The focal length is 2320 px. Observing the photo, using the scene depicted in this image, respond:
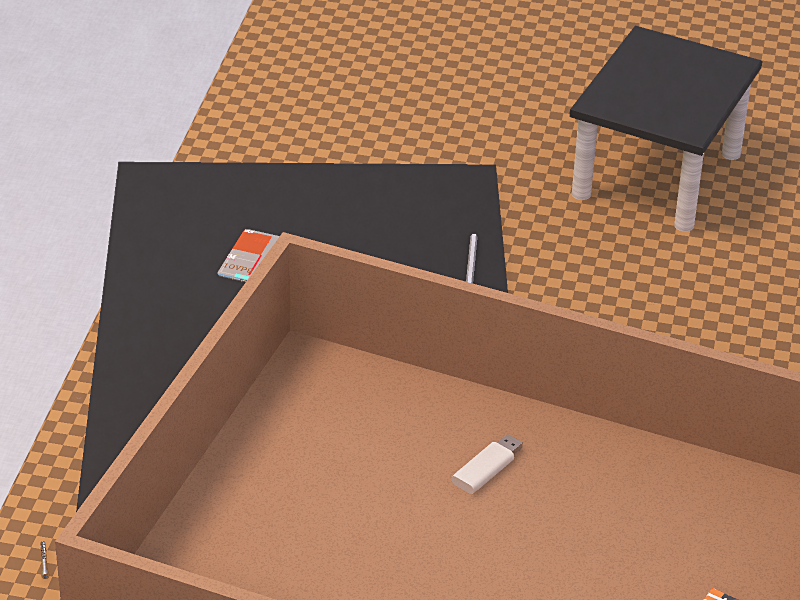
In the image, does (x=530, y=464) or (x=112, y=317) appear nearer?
(x=530, y=464)

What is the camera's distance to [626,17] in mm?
1824

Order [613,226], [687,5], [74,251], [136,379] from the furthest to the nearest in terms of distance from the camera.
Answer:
1. [74,251]
2. [687,5]
3. [613,226]
4. [136,379]

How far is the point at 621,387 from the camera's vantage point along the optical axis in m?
1.429

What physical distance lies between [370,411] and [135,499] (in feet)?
0.610

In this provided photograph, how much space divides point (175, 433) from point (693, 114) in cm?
45.1

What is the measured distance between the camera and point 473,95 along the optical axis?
1.734 m

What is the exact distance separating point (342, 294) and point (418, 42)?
375 mm

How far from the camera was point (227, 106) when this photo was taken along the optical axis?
171.5 centimetres

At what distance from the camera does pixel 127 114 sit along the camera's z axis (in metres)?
2.759

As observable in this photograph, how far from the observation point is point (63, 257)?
2543 mm

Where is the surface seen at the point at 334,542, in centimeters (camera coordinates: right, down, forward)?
(-3.8, 14.2, 136.0)

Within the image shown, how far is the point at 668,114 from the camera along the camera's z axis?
1585mm

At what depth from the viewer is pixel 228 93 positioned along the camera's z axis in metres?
1.728

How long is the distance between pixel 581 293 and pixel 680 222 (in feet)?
0.336

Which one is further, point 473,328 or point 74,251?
point 74,251

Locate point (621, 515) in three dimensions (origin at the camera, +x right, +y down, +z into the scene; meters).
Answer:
(0.132, 0.129, 1.384)
